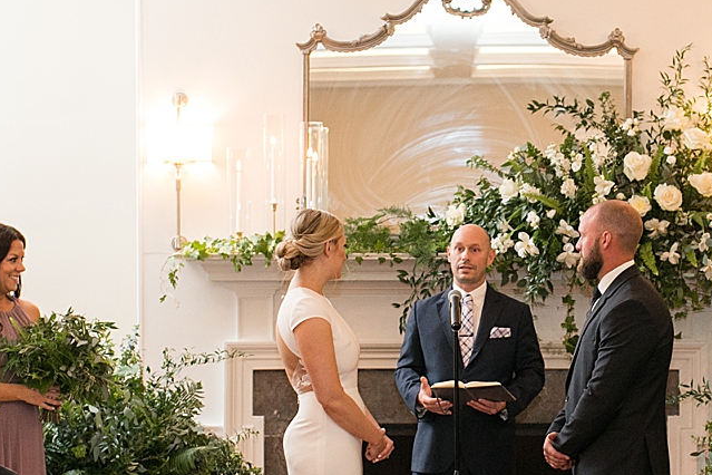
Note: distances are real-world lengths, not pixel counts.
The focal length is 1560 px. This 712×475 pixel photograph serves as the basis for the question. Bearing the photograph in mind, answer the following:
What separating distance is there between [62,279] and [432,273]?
2.21 m

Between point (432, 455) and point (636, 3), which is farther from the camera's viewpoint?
point (636, 3)

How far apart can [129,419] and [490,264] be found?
5.90 feet

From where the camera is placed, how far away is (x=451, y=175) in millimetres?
7682

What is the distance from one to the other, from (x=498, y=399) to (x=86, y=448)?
5.62 ft

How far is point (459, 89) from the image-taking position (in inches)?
304

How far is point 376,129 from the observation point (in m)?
7.72

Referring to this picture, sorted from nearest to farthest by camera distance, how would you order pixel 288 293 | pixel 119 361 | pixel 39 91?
pixel 288 293, pixel 119 361, pixel 39 91

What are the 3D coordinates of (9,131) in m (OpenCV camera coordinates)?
(-1.85, -0.56, 8.47)

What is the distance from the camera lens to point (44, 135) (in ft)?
27.8

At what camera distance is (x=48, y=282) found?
27.8 ft

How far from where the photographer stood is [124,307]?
8399 millimetres

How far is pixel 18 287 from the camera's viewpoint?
620 centimetres

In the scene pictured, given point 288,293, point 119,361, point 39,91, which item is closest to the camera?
point 288,293

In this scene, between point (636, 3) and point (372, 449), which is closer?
point (372, 449)

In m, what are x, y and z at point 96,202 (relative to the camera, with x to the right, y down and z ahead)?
(-1.39, -0.18, 8.44)

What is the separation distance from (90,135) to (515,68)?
2349 mm

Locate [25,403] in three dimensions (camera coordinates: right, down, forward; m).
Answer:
(-1.26, 0.63, 5.98)

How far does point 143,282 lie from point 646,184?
2472mm

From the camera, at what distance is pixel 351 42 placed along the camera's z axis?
25.4 feet

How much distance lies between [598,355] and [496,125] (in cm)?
238

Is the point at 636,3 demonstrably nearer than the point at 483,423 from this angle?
No

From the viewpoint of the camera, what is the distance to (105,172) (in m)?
8.46
